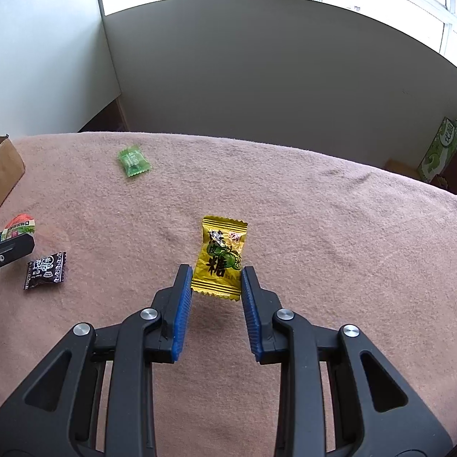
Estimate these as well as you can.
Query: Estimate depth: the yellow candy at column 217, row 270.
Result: 12.1 centimetres
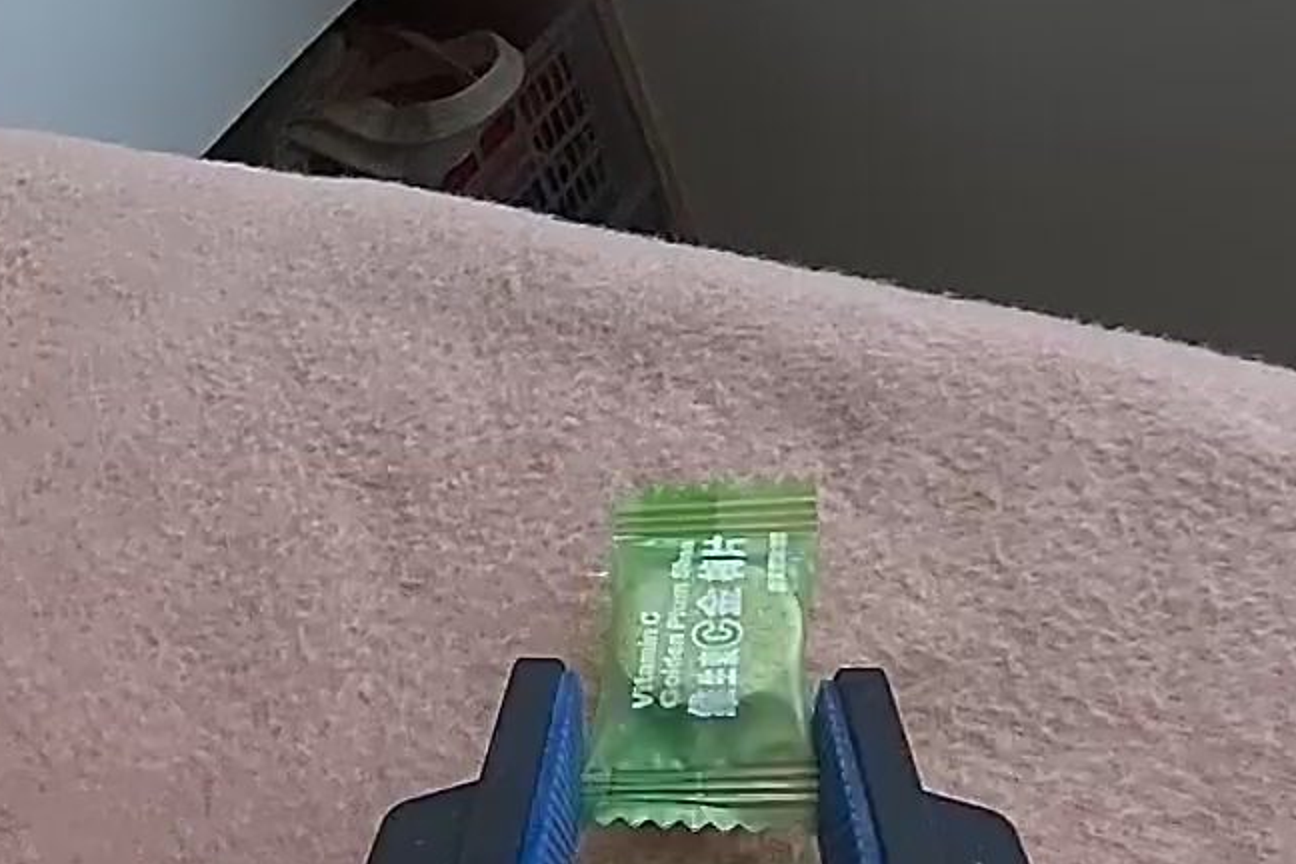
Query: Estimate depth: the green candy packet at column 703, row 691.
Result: 13.6 centimetres
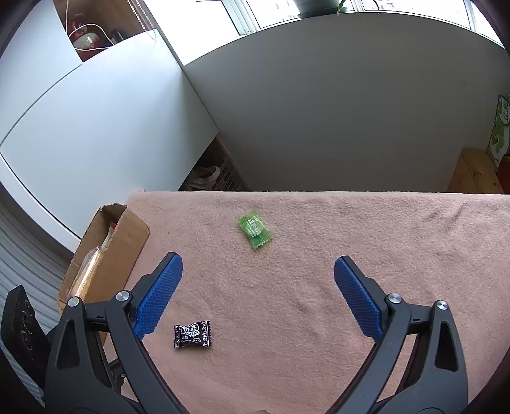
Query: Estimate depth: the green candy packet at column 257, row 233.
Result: 21.7 centimetres
